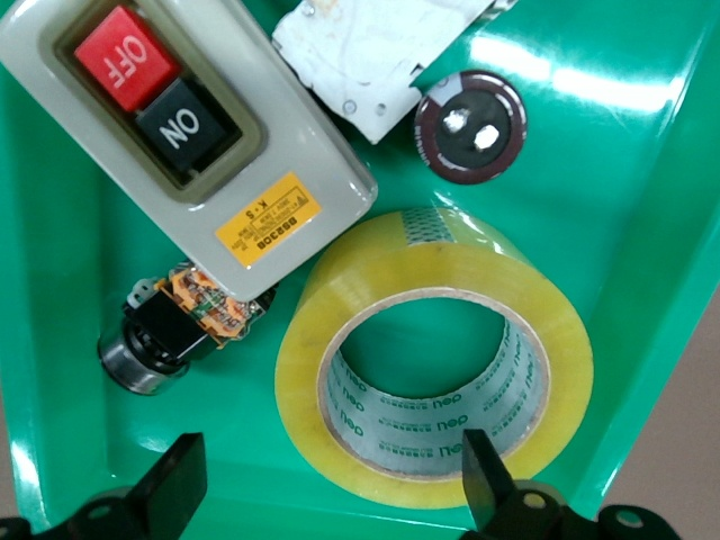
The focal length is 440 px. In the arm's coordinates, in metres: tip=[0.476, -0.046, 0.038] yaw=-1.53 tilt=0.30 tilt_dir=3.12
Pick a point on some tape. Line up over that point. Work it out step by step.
Tape: at (386, 447)
Where the gripper would land: (336, 439)
Error right in the image: about 0.019 m
Error up in the image: about -0.014 m
Image right, in the arm's axes = (cos(yaw), sin(yaw)) = (cos(-1.53), sin(-1.53)) = (0.041, -0.999)
Image up, in the arm's axes = (-sin(yaw), cos(yaw)) = (0.999, 0.041)
Move = error right * image right + error up * image up = 0.019 * (0.041, -0.999) + (-0.014) * (0.999, 0.041) = (-0.013, -0.020) m
New position = tip + move = (0.476, -0.046) + (-0.013, -0.020) = (0.463, -0.066) m
Length of the move = sqrt((-0.013)^2 + (-0.020)^2) = 0.024 m
Lined up to begin with (within 0.02 m)? 0.024 >= 0.02, so no
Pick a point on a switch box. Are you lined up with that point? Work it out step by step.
Switch box: at (173, 90)
Where the gripper would land: (336, 439)
Error right in the image: about -0.035 m
Error up in the image: about 0.122 m
Image right, in the arm's axes = (cos(yaw), sin(yaw)) = (cos(-1.53), sin(-1.53)) = (0.041, -0.999)
Image up, in the arm's axes = (-sin(yaw), cos(yaw)) = (0.999, 0.041)
Move = error right * image right + error up * image up = -0.035 * (0.041, -0.999) + 0.122 * (0.999, 0.041) = (0.120, 0.040) m
New position = tip + move = (0.476, -0.046) + (0.120, 0.040) = (0.596, -0.006) m
Length of the move = sqrt(0.120^2 + 0.040^2) = 0.126 m
Lined up (within 0.02 m)? 0.126 >= 0.02, so no
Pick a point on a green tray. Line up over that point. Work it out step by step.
Green tray: at (609, 197)
Where the gripper would land: (336, 439)
Error right in the image: about 0.110 m
Error up in the image: about 0.080 m
Image right, in the arm's axes = (cos(yaw), sin(yaw)) = (cos(-1.53), sin(-1.53)) = (0.041, -0.999)
Image up, in the arm's axes = (-sin(yaw), cos(yaw)) = (0.999, 0.041)
Move = error right * image right + error up * image up = 0.110 * (0.041, -0.999) + 0.080 * (0.999, 0.041) = (0.084, -0.107) m
New position = tip + move = (0.476, -0.046) + (0.084, -0.107) = (0.560, -0.153) m
Length of the move = sqrt(0.084^2 + (-0.107)^2) = 0.136 m
Lined up to begin with (within 0.02 m)? 0.136 >= 0.02, so no
